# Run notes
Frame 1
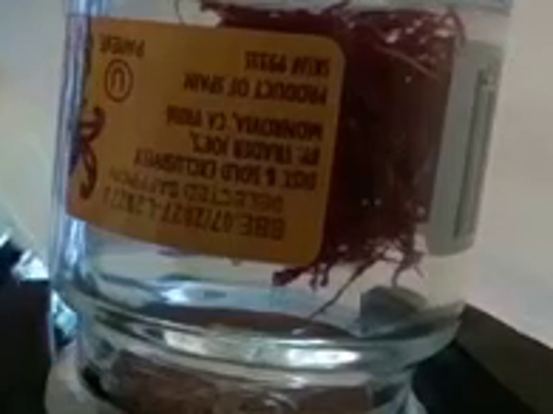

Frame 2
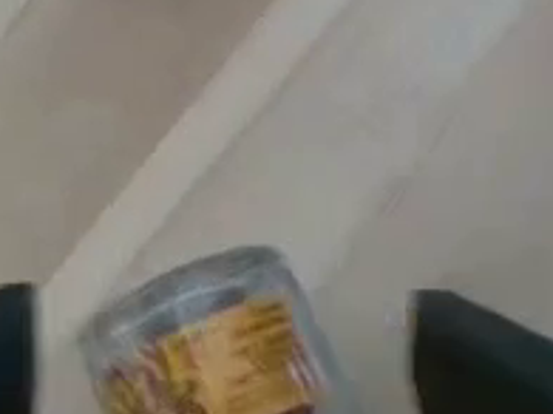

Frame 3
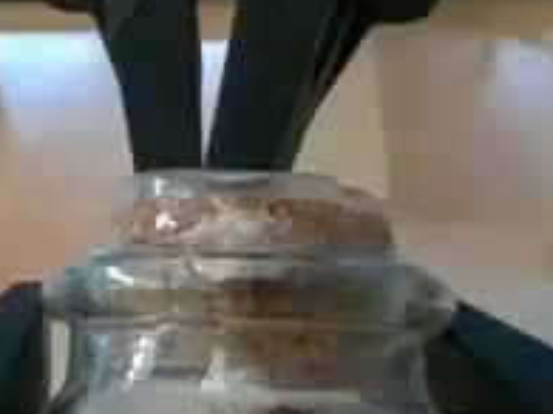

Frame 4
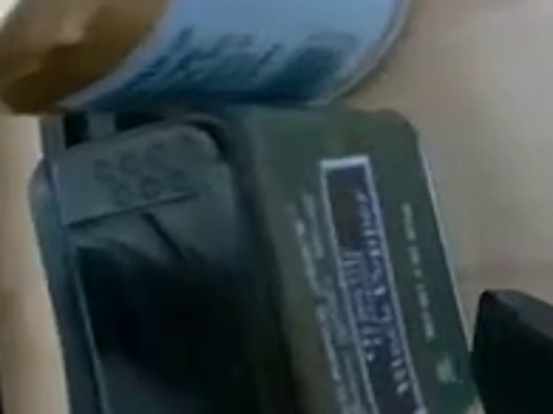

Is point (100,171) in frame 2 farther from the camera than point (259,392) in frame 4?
yes
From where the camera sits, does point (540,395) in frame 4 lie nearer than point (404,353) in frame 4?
yes
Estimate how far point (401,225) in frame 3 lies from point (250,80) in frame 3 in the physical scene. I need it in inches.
around 8 inches
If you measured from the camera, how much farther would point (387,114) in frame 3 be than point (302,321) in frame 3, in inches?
around 12 inches
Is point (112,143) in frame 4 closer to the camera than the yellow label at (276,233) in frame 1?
no
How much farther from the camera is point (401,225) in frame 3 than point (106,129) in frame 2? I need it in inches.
5 inches
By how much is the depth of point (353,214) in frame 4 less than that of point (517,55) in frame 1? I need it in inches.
4 inches
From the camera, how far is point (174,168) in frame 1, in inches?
around 3 inches
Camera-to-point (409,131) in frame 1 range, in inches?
around 3 inches
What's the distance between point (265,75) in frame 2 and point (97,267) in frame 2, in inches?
around 2 inches
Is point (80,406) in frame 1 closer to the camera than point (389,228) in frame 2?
yes
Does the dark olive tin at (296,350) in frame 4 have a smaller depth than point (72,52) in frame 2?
yes
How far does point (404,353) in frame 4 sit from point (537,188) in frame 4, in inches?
around 2 inches
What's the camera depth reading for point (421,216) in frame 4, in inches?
around 7 inches
